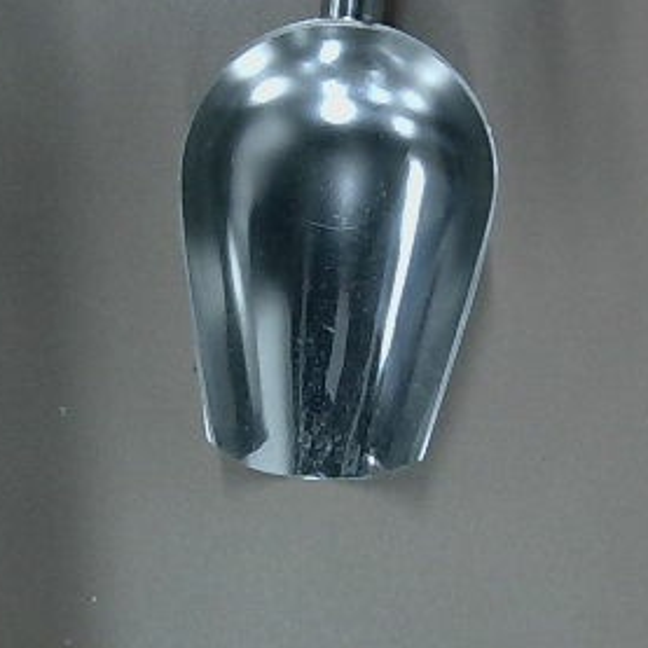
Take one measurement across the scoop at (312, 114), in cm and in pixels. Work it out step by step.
Actual span: about 8.7 cm
Endpoints: (195, 114), (483, 114)
Span in the image = 483 - 195 = 288 px
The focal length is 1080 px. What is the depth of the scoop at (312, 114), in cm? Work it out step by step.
Distance = focal length * actual span / span in the image = 1080 * 8.7 / 288 = 32.6 cm
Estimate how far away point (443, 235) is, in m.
0.34
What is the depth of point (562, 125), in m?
0.37
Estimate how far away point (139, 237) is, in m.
0.36
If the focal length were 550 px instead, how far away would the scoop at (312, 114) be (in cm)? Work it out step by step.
Distance = focal length * actual span / span in the image = 550 * 8.7 / 288 = 16.6 cm
